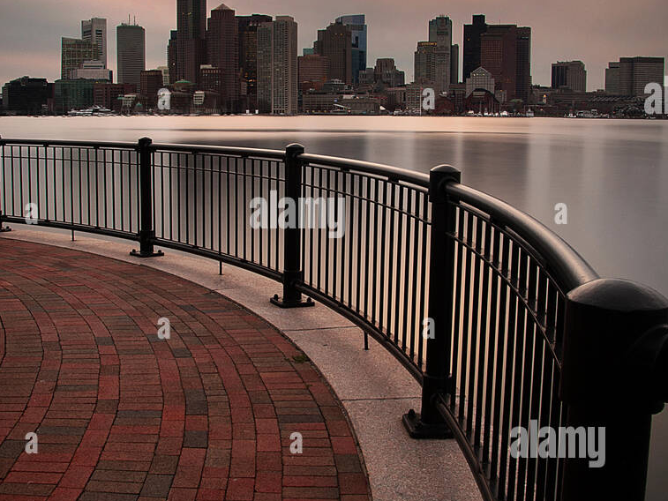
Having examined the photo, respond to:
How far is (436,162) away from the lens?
57.9m

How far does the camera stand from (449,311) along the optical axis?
4740 mm

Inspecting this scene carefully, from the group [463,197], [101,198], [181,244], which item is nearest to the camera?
[463,197]

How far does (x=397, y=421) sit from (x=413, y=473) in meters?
0.72

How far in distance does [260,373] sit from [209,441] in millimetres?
1211

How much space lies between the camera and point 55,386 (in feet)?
17.6

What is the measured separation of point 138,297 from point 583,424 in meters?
6.79

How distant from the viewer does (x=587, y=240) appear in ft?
88.6

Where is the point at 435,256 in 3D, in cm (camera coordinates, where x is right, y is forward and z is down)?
(57, 463, 3)

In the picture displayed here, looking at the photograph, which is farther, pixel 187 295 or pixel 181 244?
pixel 181 244

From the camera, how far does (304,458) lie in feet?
14.5

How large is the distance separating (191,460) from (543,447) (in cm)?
235

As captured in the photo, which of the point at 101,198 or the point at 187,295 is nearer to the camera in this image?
the point at 187,295

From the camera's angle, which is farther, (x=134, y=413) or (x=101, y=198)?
(x=101, y=198)

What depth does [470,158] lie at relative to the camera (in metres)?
69.3

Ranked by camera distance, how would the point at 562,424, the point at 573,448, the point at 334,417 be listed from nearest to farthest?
1. the point at 573,448
2. the point at 562,424
3. the point at 334,417

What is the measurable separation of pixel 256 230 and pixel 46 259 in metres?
10.4

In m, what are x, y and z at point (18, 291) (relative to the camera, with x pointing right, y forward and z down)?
(-3.11, 7.91, 0.40)

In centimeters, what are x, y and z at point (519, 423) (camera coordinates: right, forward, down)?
(67, 301, 63)

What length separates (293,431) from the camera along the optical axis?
4.74 meters

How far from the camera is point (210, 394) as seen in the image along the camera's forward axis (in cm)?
530

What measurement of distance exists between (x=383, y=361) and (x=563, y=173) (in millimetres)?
51772

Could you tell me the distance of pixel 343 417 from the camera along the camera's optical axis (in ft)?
16.5
